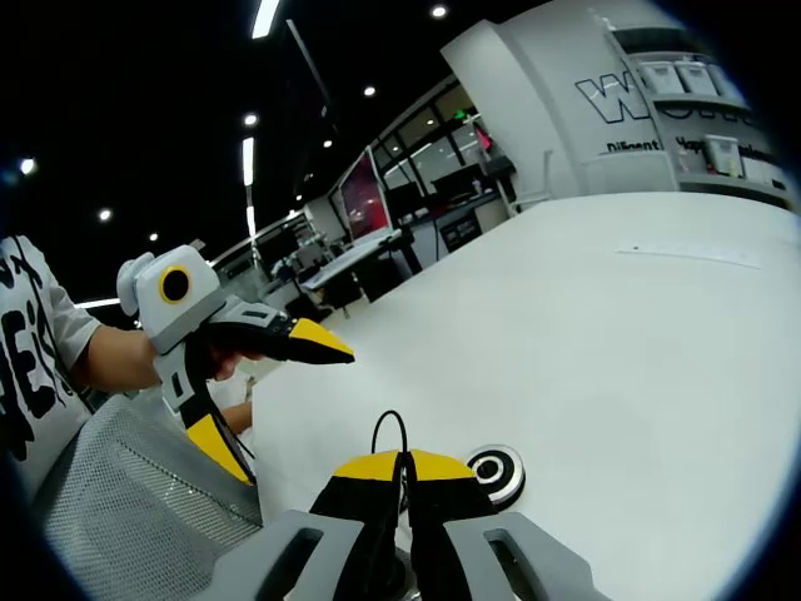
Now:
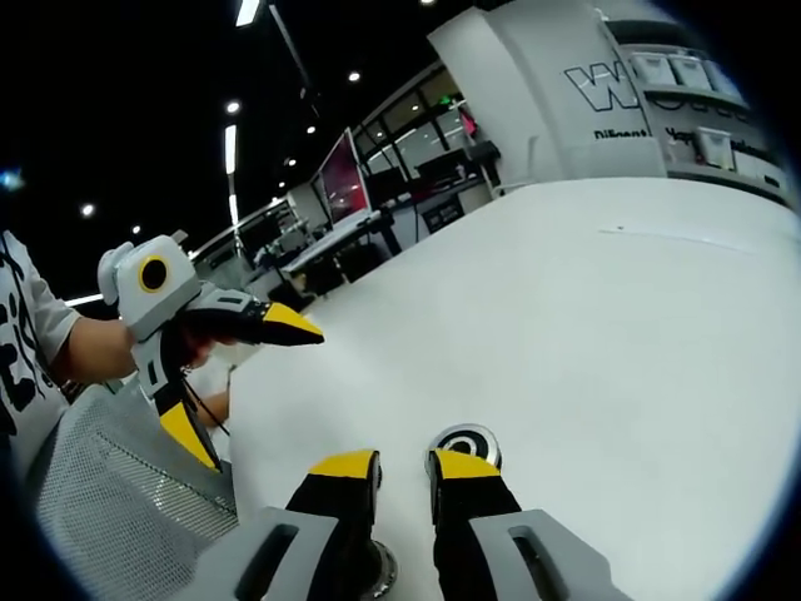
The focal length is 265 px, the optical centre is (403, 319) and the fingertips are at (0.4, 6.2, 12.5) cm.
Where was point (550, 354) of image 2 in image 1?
[569, 377]
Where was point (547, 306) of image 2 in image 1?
[565, 328]
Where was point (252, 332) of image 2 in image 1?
[278, 348]
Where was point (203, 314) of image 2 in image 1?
[227, 328]
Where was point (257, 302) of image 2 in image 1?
[283, 317]
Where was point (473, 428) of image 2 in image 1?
[500, 449]
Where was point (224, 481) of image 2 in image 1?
[249, 492]
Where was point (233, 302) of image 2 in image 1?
[258, 316]
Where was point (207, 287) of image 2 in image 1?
[231, 300]
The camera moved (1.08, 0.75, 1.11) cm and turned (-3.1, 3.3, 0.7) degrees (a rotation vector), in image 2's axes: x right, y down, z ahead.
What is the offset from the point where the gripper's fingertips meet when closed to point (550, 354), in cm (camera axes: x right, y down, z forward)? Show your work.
In image 1: (569, 377)
Lens distortion: too large to triangulate
Depth by eye ≈ 18.1 cm
Right of the camera ≈ 11.3 cm
Down from the camera ≈ 2.7 cm
From the fingertips = (right, down, depth) − fingertips = (11.3, 2.7, 18.1) − (0.4, 6.2, 12.5) = (10.9, -3.5, 5.6) cm
Between the fingers? no
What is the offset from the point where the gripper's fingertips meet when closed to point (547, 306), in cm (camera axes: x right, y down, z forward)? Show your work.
In image 1: (565, 328)
Lens distortion: too large to triangulate
Depth by eye ≈ 23.3 cm
Right of the camera ≈ 14.2 cm
Down from the camera ≈ -1.3 cm
From the fingertips = (right, down, depth) − fingertips = (14.2, -1.3, 23.3) − (0.4, 6.2, 12.5) = (13.8, -7.5, 10.8) cm
Between the fingers? no
